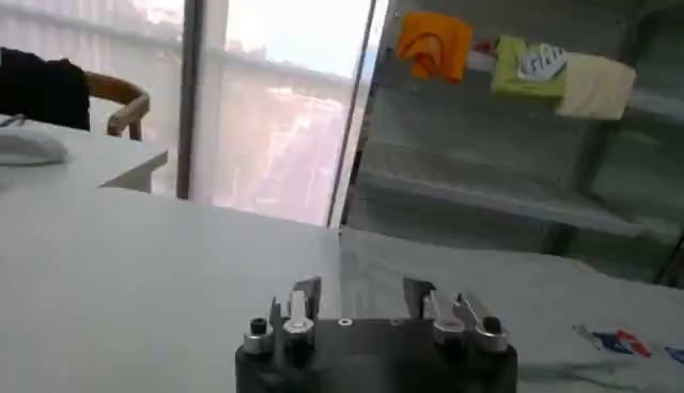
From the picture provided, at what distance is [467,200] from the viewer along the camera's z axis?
101.2 centimetres

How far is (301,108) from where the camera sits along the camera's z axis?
1.50m

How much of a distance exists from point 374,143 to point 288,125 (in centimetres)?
42.5

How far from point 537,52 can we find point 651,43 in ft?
2.05

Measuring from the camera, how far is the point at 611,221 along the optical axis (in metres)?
1.06

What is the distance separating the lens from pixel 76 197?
404mm

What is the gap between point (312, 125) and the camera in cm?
152.1

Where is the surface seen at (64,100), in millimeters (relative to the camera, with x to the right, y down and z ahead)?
(-1008, -362, 1264)

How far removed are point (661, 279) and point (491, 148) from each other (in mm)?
648

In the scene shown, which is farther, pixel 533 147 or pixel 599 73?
pixel 533 147

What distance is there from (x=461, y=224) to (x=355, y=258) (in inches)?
44.20

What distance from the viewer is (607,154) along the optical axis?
1.28 metres

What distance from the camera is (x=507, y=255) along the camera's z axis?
0.50 meters

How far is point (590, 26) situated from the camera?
48.49 inches

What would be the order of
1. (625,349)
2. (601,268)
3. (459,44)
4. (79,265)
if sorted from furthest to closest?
(601,268)
(459,44)
(625,349)
(79,265)

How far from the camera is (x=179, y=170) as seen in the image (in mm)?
1609

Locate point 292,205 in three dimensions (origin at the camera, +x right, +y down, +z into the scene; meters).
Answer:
(-0.238, 0.022, 1.653)

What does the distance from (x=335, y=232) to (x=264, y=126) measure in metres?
1.19

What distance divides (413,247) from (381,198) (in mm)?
925

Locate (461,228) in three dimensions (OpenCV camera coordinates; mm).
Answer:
(479, 110, 1430)

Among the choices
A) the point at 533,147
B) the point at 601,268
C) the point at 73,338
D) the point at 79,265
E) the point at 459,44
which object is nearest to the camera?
the point at 73,338

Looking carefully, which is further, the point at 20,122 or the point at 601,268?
the point at 601,268
